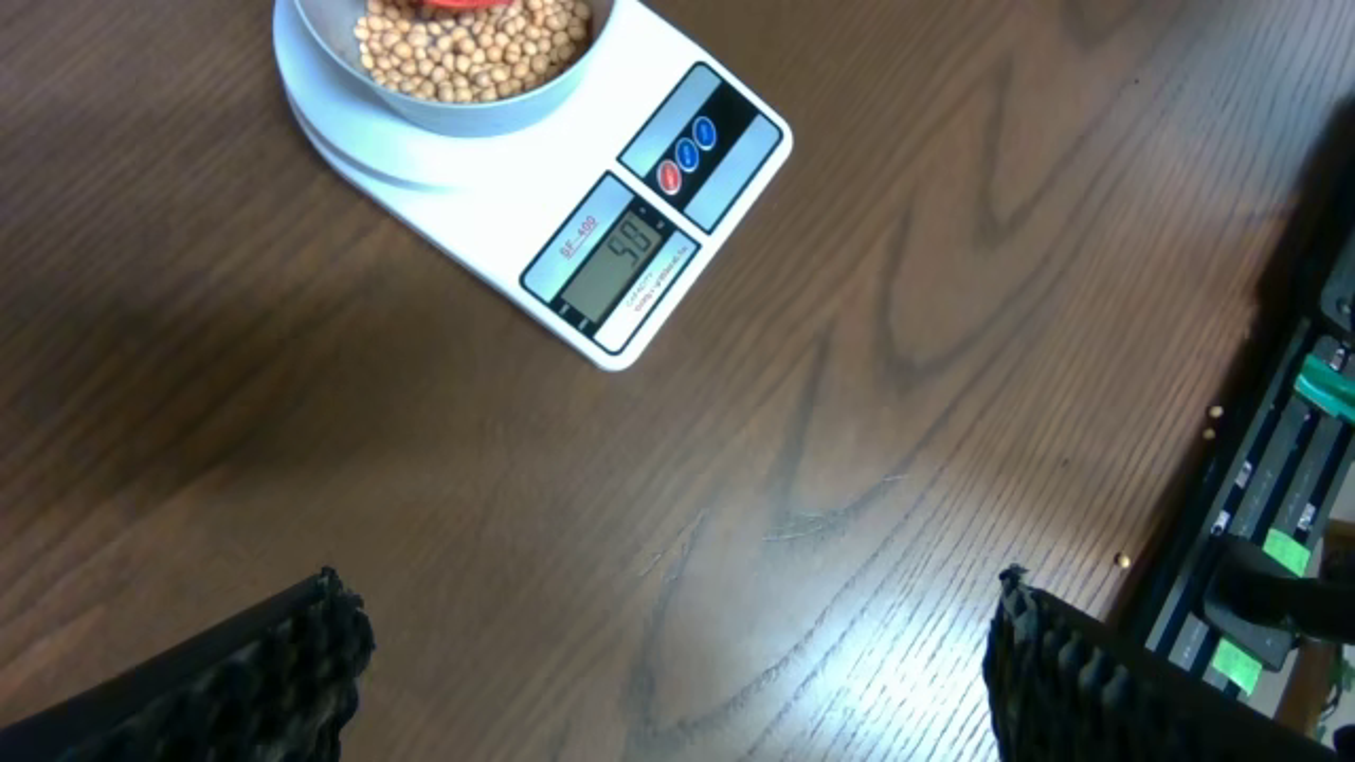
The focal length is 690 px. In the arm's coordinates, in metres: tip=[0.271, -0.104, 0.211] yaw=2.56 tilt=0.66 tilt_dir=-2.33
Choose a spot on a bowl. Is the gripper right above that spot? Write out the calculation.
Bowl: at (462, 119)
Going straight down, the gripper lands at: (612, 548)
Gap right in the image: about -0.064 m
Gap up in the image: about 0.160 m
Image right, in the arm's axes = (cos(yaw), sin(yaw)) = (cos(2.56), sin(2.56)) = (-0.836, 0.549)
Image up, in the arm's axes = (-sin(yaw), cos(yaw)) = (-0.549, -0.836)
Move = gap right * image right + gap up * image up = -0.064 * (-0.836, 0.549) + 0.160 * (-0.549, -0.836) = (-0.034, -0.169) m
Target = tip + move = (0.271, -0.104) + (-0.034, -0.169) = (0.237, -0.273) m
Length of the move = sqrt((-0.034)^2 + (-0.169)^2) = 0.172 m
Lined up (within 0.02 m)? 0.172 >= 0.02, so no
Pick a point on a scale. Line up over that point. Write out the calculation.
Scale: at (585, 208)
Going straight down, the gripper lands at: (612, 548)
Gap right in the image: about -0.017 m
Gap up in the image: about 0.149 m
Image right, in the arm's axes = (cos(yaw), sin(yaw)) = (cos(2.56), sin(2.56)) = (-0.836, 0.549)
Image up, in the arm's axes = (-sin(yaw), cos(yaw)) = (-0.549, -0.836)
Move = gap right * image right + gap up * image up = -0.017 * (-0.836, 0.549) + 0.149 * (-0.549, -0.836) = (-0.068, -0.134) m
Target = tip + move = (0.271, -0.104) + (-0.068, -0.134) = (0.203, -0.238) m
Length of the move = sqrt((-0.068)^2 + (-0.134)^2) = 0.150 m
Lined up to begin with (within 0.02 m)? 0.150 >= 0.02, so no
